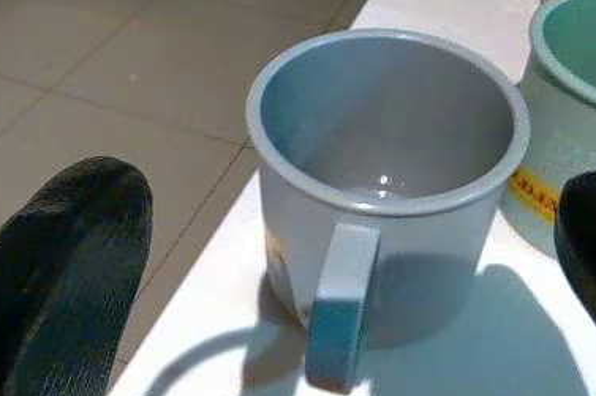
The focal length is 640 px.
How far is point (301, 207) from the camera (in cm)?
17.4
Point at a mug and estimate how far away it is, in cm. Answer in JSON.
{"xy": [391, 134], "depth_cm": 24.1}
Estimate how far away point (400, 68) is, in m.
0.223
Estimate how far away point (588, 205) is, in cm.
9.3
